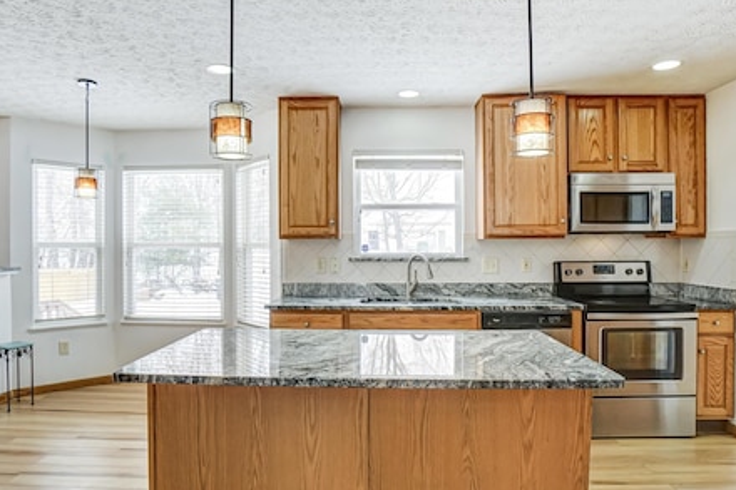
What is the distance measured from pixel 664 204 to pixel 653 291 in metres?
0.74

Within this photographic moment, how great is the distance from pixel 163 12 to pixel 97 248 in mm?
3172

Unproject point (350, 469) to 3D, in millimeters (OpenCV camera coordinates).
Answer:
(-58, 759, 1830)

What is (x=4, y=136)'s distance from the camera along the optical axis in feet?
15.4

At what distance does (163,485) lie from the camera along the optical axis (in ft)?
6.12

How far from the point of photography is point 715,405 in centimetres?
368

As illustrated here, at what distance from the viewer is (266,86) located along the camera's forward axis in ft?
12.6

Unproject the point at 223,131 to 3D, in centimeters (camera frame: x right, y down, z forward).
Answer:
(-51, -40, 197)

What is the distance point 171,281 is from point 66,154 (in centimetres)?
146

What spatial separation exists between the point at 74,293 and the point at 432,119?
3604 mm

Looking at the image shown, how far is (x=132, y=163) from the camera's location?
5.24 m

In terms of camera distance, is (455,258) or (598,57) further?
(455,258)

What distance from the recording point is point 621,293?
423 centimetres

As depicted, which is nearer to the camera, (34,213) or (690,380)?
(690,380)

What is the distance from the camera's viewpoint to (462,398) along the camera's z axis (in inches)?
71.3

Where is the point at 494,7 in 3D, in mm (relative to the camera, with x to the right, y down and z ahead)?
(602, -1125, 2633)

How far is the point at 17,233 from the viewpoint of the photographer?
15.6 ft

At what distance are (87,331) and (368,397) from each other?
13.8ft

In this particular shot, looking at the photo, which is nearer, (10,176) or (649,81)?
(649,81)

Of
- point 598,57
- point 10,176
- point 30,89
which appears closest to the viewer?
point 598,57

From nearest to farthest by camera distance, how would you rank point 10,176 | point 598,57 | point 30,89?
1. point 598,57
2. point 30,89
3. point 10,176

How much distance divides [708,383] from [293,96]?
3.53 metres

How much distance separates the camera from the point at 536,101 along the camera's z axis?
2018 millimetres
